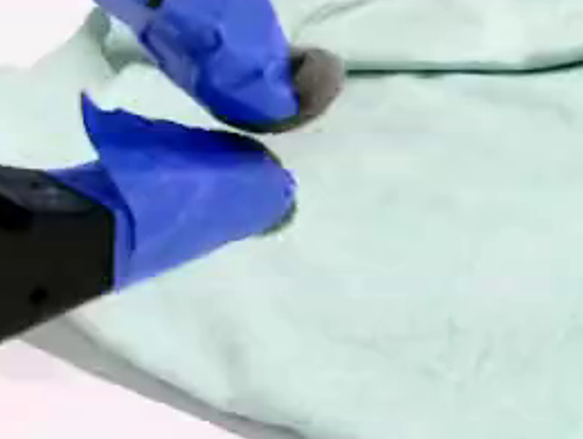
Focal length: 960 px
Quick one: point (532, 368) or point (444, 39), which is farther out from the camera? Answer in a sentence.
When point (444, 39) and point (532, 368) are compared by camera distance, the farther is point (444, 39).
Range to point (559, 433), in cm? Answer in a sentence.
In this image, the depth of point (559, 433) is roughly 14.7 cm.
How far does point (532, 14) lie from the point of view of this shot, in cm? Answer in a sentence.
From the lens, point (532, 14) is about 31.7 cm away.
Tell me the distance from the viewpoint to point (408, 352). Answer in cm. Answer in a sentence.
Point (408, 352) has a depth from the camera of 17.4 cm.
Point (575, 183) is how far from the camera, in cm? Answer in a sentence.
The distance between the lens and point (575, 183) is 21.3 cm.
Point (390, 300) is how far from the camera, in cm? Answer in a sentence.
In camera coordinates, point (390, 300) has a depth of 19.0 cm.
